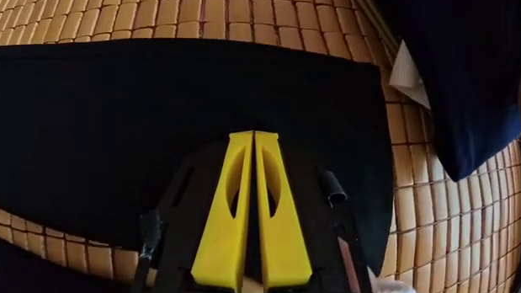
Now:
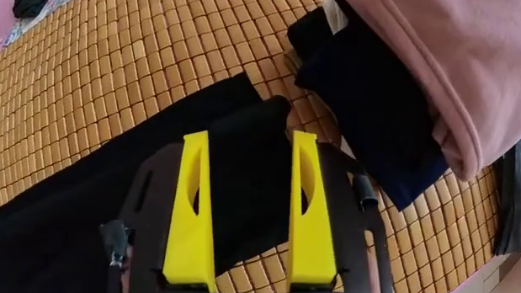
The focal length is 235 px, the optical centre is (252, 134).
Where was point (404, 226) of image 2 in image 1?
[445, 217]
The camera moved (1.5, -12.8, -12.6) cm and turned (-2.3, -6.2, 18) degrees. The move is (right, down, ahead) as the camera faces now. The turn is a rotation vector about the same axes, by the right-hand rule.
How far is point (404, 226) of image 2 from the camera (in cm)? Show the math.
In image 1: (445, 217)
Lens distortion: too large to triangulate
Depth ~ 29.9 cm
